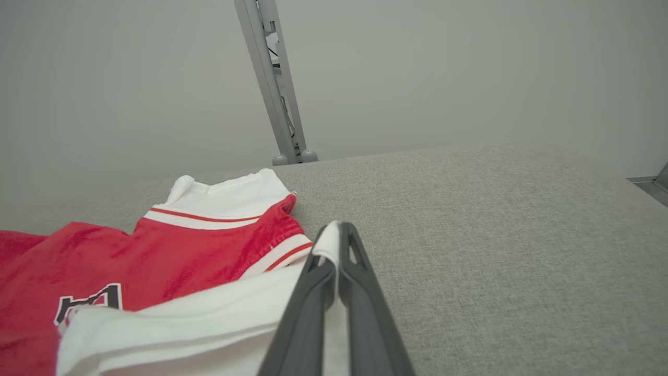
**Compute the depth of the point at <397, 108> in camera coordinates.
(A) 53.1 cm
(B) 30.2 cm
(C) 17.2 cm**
A

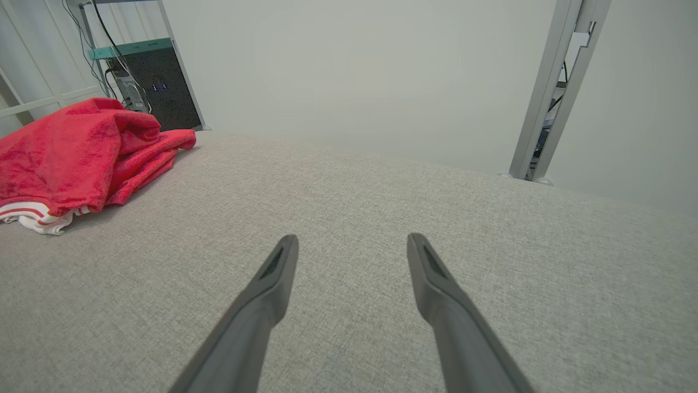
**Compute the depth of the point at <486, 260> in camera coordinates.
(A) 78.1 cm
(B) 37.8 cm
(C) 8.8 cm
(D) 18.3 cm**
D

